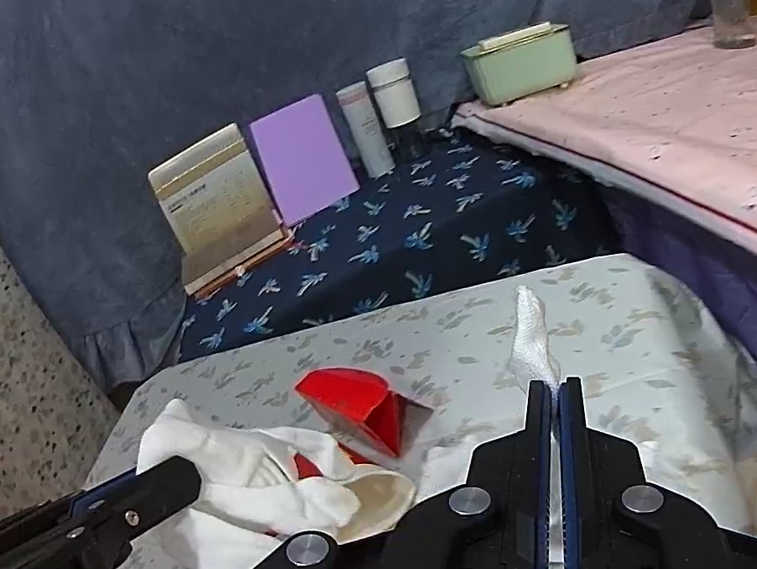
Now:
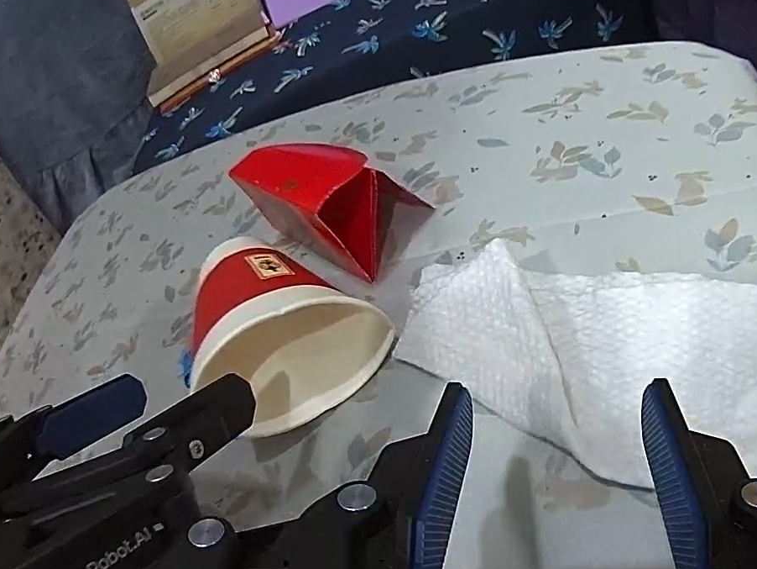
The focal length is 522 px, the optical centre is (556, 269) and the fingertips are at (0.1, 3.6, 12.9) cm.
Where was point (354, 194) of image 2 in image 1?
[383, 406]
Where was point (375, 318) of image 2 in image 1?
[402, 481]
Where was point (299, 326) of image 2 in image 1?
[359, 490]
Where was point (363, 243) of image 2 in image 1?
[390, 435]
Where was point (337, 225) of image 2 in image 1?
[374, 426]
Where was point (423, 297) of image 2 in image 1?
[430, 468]
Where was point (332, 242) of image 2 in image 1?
[372, 436]
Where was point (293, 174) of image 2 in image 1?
[345, 394]
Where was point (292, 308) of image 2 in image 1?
[356, 478]
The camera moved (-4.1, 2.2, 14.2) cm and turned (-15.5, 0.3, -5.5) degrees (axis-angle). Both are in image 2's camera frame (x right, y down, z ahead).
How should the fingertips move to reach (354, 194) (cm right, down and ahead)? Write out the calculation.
In image 1: (383, 406)
Lens distortion: too large to triangulate
Depth by eye ≈ 20.2 cm
Right of the camera ≈ -8.3 cm
Down from the camera ≈ -3.1 cm
Offset = (right, down, depth) - fingertips = (-8.3, -3.1, 20.2) - (0.1, 3.6, 12.9) = (-8.4, -6.7, 7.3) cm
Between the fingers? no
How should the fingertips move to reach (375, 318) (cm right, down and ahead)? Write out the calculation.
In image 1: (402, 481)
Lens distortion: too large to triangulate
Depth by eye ≈ 18.8 cm
Right of the camera ≈ -6.8 cm
Down from the camera ≈ 1.9 cm
Offset = (right, down, depth) - fingertips = (-6.8, 1.9, 18.8) - (0.1, 3.6, 12.9) = (-6.9, -1.7, 5.9) cm
Between the fingers? no
